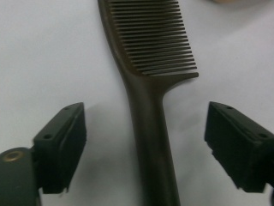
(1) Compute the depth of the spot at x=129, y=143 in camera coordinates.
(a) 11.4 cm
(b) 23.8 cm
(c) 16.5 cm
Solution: a
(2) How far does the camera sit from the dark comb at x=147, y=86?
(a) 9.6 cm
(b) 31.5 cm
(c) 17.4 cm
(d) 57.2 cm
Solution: a
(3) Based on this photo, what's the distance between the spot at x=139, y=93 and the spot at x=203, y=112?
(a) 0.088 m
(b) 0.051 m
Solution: b
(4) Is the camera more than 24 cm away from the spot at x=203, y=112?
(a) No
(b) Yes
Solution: a
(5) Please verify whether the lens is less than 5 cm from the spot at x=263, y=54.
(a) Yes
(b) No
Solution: b
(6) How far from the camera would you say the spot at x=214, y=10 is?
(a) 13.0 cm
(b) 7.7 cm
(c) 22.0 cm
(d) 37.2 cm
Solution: a
